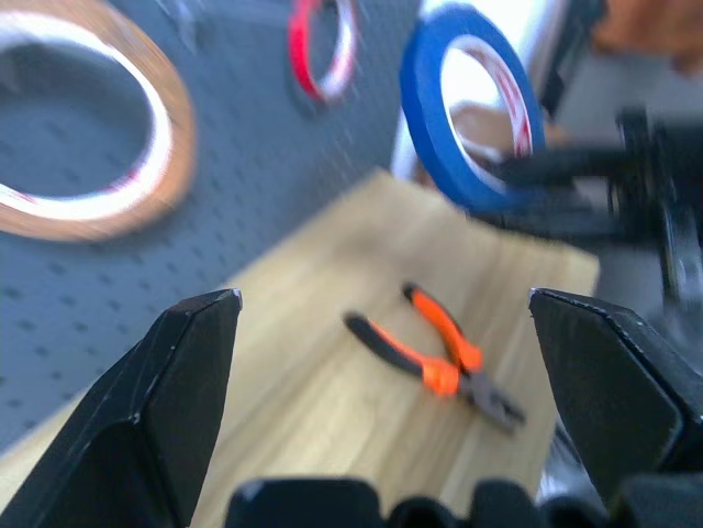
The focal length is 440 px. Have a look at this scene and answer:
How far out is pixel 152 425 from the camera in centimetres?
6.2

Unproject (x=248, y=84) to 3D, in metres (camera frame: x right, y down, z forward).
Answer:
(-0.070, -0.128, 0.303)

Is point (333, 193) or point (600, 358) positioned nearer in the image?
point (600, 358)

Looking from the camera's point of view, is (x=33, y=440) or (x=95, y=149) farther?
(x=33, y=440)

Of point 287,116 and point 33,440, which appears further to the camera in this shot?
point 287,116

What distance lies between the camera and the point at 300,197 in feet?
1.421

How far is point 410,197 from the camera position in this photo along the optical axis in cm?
52.6

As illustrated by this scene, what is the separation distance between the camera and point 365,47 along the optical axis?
1.338 ft

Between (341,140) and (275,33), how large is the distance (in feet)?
0.513

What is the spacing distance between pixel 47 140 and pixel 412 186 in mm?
409

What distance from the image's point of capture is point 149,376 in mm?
66

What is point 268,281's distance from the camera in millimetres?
393

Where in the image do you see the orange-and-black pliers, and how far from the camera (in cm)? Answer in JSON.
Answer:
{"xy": [438, 363], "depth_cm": 32.7}

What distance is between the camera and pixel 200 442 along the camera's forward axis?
0.256 ft

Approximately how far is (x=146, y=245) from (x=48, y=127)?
0.101 metres

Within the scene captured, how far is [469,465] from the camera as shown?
0.950ft

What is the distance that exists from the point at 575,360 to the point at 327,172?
0.392m

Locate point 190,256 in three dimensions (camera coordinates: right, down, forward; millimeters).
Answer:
(-121, -8, 332)
